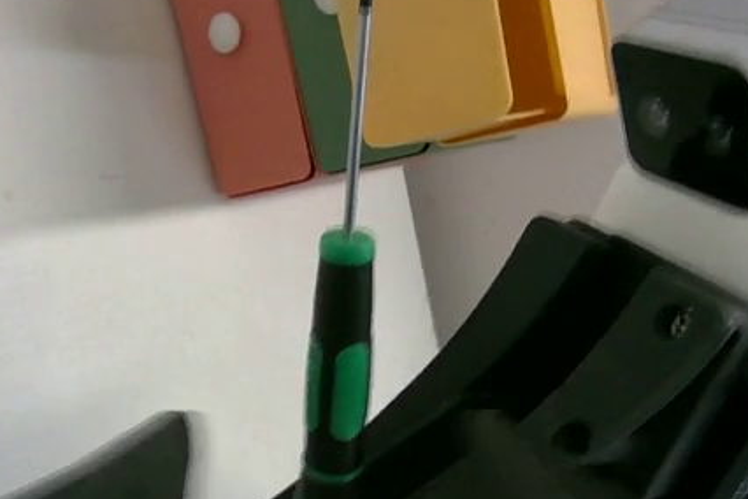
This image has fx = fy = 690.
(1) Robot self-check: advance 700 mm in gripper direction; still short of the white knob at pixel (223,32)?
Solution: No
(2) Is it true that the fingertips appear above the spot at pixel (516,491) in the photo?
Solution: Yes
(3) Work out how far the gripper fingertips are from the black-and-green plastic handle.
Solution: Roughly 22 mm
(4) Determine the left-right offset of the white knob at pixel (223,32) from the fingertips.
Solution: Left 69 mm
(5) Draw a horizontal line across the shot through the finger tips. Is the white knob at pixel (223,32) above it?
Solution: Yes
